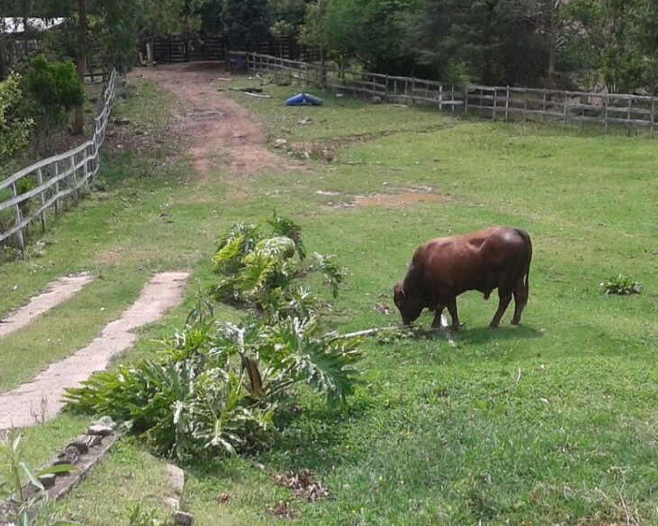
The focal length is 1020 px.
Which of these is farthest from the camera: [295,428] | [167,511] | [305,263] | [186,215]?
[186,215]

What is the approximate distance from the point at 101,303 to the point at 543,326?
604 centimetres

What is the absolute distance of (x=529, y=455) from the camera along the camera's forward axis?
7186 millimetres

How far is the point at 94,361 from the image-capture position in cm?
1029

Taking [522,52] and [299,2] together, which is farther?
[299,2]

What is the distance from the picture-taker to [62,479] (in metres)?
5.97

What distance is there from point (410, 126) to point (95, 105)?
12197 millimetres

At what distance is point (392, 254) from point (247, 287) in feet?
16.7

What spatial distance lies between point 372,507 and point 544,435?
65.2 inches

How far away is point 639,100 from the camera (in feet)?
108

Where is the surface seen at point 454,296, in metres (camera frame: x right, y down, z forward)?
(1.46, 0.39, 11.88)

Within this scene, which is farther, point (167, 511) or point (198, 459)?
point (198, 459)

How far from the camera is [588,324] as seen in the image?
38.8ft

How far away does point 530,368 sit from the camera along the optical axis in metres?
9.54

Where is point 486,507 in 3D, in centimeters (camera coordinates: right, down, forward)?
(101, 157, 651)

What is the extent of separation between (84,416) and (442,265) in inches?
198

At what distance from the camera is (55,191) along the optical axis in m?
21.8

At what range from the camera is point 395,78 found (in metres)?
43.5

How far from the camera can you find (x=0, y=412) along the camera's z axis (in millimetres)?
8356

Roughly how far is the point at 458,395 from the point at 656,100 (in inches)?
984

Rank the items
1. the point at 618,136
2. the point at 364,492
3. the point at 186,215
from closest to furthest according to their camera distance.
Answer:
the point at 364,492, the point at 186,215, the point at 618,136

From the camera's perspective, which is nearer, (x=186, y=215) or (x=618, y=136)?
(x=186, y=215)

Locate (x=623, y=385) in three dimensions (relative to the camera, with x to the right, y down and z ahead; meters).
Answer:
(2.54, 1.06, 8.74)
